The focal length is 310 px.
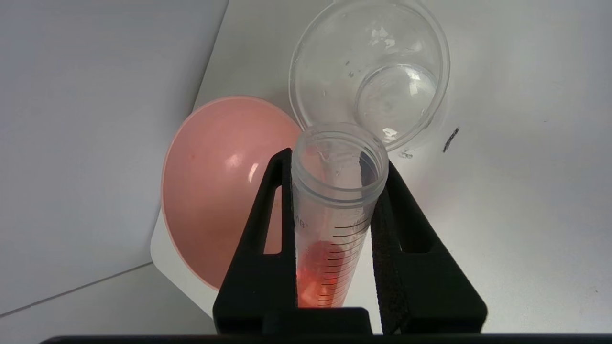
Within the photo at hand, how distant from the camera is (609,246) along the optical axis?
0.194m

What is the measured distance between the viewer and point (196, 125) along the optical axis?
24.8cm

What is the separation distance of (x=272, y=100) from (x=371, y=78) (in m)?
0.097

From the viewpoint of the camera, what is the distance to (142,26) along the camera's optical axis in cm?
25.3

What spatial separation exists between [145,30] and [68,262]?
0.756ft

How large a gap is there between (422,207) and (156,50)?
26.4 centimetres

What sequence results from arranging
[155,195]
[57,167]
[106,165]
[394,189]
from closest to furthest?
1. [394,189]
2. [57,167]
3. [106,165]
4. [155,195]

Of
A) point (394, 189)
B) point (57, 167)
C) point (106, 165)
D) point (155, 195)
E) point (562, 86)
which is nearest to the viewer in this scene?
point (394, 189)

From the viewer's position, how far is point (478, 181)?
8.83 inches

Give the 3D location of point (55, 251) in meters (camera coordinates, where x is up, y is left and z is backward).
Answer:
(-0.075, 0.226, -0.280)

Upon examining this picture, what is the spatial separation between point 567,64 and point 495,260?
140 mm

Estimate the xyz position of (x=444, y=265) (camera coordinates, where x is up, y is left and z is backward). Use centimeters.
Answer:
(-2.3, -3.4, -7.3)

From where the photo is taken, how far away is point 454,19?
227 mm

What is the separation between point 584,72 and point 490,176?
0.276 feet

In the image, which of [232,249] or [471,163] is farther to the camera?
[232,249]

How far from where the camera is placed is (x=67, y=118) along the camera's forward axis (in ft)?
0.777

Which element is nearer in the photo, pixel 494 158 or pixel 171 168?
pixel 494 158

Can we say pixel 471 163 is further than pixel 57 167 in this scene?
No

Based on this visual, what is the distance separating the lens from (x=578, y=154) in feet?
0.652

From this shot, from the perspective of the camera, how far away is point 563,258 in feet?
0.670

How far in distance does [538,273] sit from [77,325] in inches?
17.66

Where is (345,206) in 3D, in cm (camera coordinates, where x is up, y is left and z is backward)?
(-1.2, -1.4, -9.7)

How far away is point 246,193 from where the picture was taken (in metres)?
0.290
